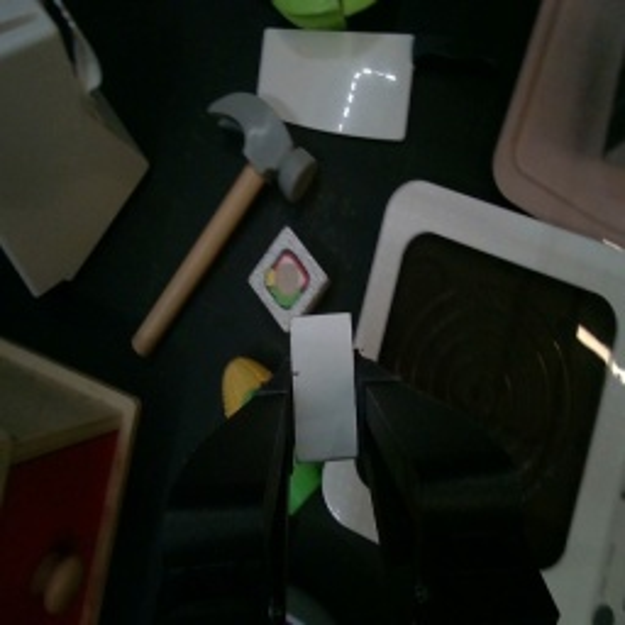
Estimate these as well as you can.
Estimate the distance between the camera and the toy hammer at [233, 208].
Depth: 25.0 cm.
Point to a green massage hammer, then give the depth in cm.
I don't see the green massage hammer anywhere in the frame.
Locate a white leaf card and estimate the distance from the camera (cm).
I can't tell, because I don't see any white leaf card.
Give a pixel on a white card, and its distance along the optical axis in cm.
[338, 86], 25.4 cm
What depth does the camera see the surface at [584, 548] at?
About 18.8 cm from the camera.
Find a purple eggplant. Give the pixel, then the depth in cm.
I can't see the purple eggplant here.
